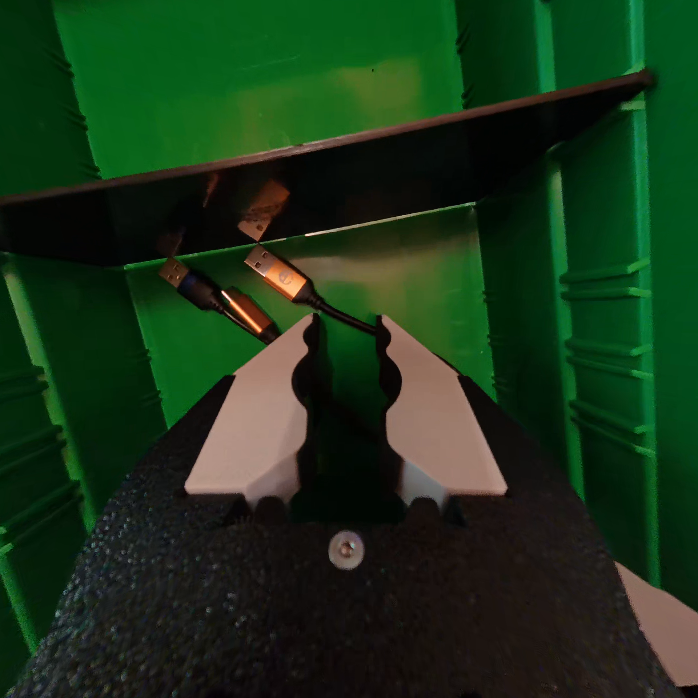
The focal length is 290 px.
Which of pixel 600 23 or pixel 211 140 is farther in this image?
pixel 211 140

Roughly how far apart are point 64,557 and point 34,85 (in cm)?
19.0

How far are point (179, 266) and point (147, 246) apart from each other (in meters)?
0.025

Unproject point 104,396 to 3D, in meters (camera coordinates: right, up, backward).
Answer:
(-0.110, -0.021, -0.131)

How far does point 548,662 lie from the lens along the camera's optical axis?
39 mm

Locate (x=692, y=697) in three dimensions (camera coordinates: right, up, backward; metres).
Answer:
(0.223, -0.226, -0.190)

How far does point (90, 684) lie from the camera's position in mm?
37

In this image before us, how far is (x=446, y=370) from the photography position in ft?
0.321

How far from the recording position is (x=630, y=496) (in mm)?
94

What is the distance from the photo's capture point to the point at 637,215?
0.077 m

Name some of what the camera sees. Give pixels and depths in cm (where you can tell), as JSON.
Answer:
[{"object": "green bin", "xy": [604, 264], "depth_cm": 8.9}, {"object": "black divider", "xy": [339, 181], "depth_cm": 9.2}, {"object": "orange-sleeved USB plug", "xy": [277, 277], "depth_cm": 14.7}, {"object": "black cable", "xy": [339, 315]}, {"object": "black-and-blue USB plug", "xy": [188, 283], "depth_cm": 14.7}]

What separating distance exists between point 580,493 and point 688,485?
40 millimetres

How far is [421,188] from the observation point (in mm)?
112

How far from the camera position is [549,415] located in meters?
0.121

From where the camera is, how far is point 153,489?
63 mm

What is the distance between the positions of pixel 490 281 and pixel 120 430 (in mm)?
191

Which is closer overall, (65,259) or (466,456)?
(466,456)

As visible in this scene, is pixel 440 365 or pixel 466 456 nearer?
pixel 466 456
